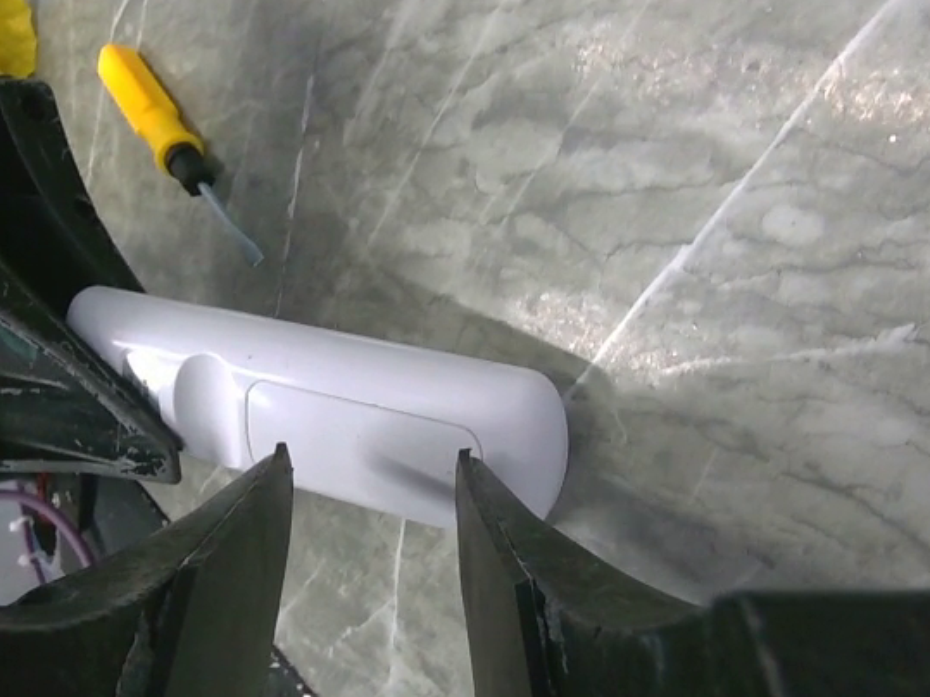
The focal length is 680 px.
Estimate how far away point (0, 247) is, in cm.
20.4
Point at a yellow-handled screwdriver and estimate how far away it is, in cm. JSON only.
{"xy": [159, 131], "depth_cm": 26.3}
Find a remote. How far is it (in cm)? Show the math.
Location: (332, 408)
Edges: (134, 380), (566, 464)
Size in pixels = √((566 − 134)² + (464 − 380)²) = 440 px
True size ≈ 11.3 cm
Depth = focal length × true size / size in pixels = 680 × 11.3 / 440 = 17.5 cm
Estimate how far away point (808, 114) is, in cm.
11.8
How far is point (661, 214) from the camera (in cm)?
14.0
